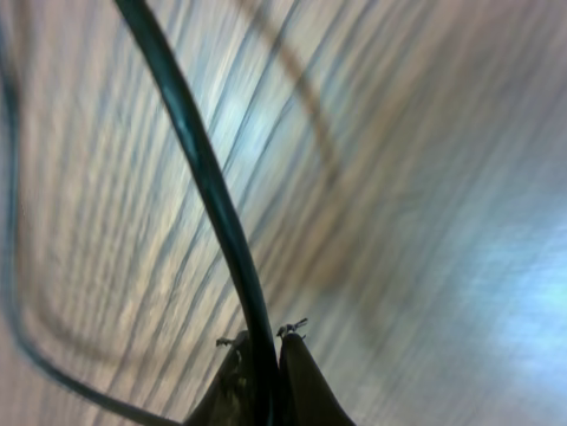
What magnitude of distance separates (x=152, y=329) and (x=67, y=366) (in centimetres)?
4.8

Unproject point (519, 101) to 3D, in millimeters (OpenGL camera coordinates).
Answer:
(71, 34, -115)

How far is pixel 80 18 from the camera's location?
0.129 m

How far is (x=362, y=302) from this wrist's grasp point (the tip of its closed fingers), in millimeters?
53

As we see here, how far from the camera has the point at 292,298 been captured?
0.142 meters

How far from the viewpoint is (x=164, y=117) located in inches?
5.23

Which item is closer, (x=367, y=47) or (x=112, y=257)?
(x=367, y=47)

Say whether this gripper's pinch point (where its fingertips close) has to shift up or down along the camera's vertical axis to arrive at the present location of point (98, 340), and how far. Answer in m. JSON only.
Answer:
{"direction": "down", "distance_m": 0.020}

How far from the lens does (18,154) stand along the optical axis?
145mm

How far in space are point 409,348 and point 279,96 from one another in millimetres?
100

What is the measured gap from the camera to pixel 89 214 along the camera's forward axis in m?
0.147

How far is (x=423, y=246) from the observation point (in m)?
0.130

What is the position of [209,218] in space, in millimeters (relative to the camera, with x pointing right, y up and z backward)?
(-27, -2, -139)

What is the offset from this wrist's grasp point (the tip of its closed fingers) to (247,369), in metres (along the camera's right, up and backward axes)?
(-0.005, 0.005, 0.024)

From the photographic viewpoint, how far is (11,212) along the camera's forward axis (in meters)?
0.152

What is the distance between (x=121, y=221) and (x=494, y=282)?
13.6 centimetres

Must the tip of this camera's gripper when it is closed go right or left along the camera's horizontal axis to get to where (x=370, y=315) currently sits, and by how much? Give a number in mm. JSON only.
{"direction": "right", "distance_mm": 33}

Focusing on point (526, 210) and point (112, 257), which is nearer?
point (526, 210)

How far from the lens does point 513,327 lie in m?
0.132

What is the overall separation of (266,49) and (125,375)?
14.3 centimetres

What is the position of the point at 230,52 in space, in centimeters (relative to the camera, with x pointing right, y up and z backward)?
(-1.7, 5.2, -12.4)

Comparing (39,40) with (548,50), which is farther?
(39,40)

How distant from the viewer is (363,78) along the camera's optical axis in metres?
0.120

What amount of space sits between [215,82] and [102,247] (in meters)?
0.079
